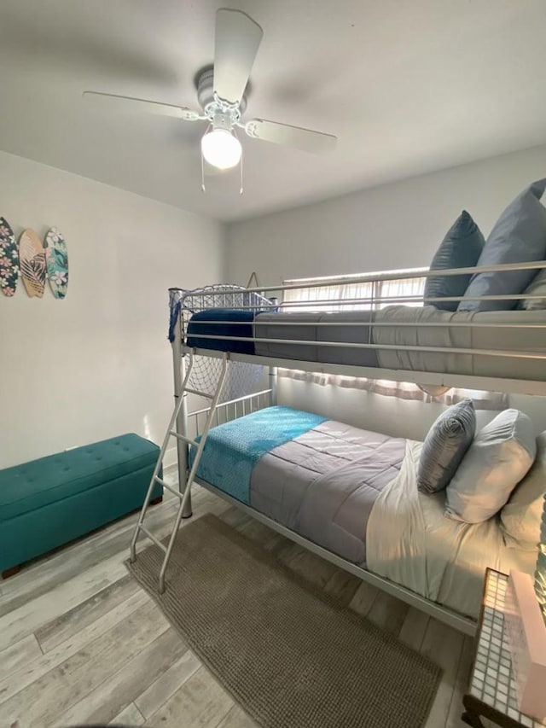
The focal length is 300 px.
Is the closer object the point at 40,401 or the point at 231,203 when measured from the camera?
the point at 40,401

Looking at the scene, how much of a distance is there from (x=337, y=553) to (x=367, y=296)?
85.3 inches

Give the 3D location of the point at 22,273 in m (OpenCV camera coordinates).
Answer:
(-1.89, -0.68, 2.24)

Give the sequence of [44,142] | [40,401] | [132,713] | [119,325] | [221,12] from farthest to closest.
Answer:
[119,325]
[40,401]
[44,142]
[132,713]
[221,12]

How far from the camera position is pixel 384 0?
1.04m

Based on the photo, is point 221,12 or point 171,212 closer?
point 221,12

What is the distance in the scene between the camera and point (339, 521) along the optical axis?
159 cm

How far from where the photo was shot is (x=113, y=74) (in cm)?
142

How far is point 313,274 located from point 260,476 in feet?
6.59

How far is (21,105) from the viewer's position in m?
1.62

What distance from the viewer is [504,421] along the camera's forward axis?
157 cm

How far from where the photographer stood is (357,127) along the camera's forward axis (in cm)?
175

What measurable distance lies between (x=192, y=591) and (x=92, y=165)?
10.00 ft

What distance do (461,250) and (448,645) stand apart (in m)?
1.91

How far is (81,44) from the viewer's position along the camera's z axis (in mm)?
1244

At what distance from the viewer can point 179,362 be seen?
2.22 meters

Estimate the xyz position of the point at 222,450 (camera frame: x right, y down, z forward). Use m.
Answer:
(-0.39, 0.66, 2.25)

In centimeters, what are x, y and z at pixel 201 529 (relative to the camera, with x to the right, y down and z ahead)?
(-54, 125, 225)

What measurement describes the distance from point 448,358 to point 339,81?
141 cm

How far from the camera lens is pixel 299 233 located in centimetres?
307

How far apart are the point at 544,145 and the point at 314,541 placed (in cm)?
286

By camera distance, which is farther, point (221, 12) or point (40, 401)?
point (40, 401)

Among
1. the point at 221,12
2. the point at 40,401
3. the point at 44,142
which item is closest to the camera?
the point at 221,12
